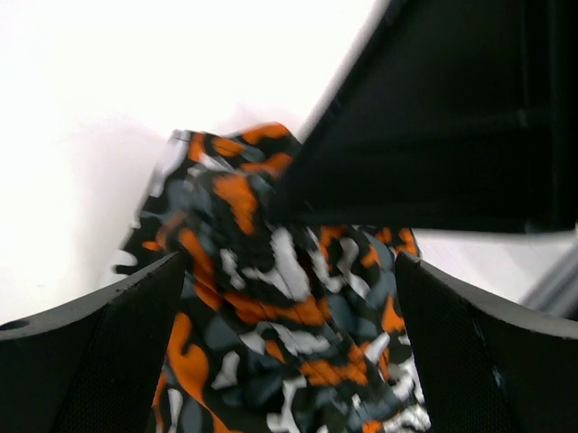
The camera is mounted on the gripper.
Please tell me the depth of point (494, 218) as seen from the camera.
72 mm

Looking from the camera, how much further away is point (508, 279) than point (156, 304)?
245 mm

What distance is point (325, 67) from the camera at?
431 mm

